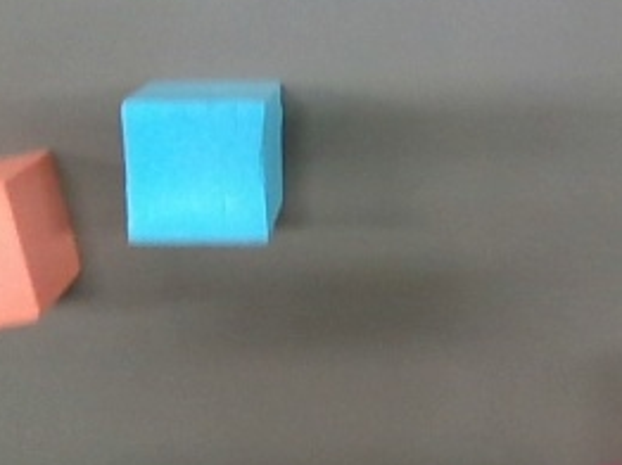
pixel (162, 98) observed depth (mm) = 385
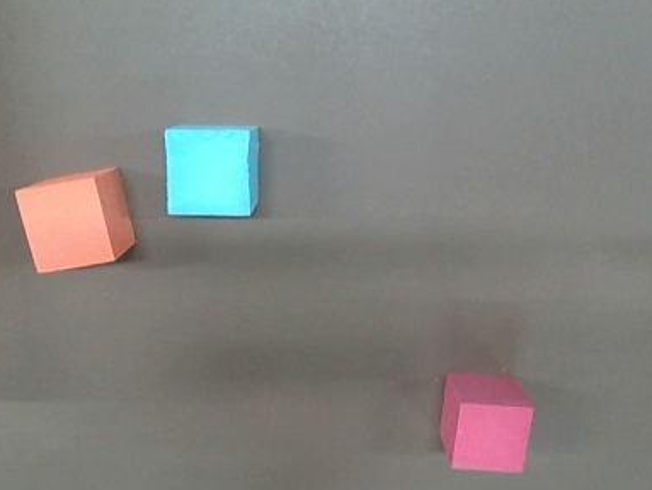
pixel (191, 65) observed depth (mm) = 506
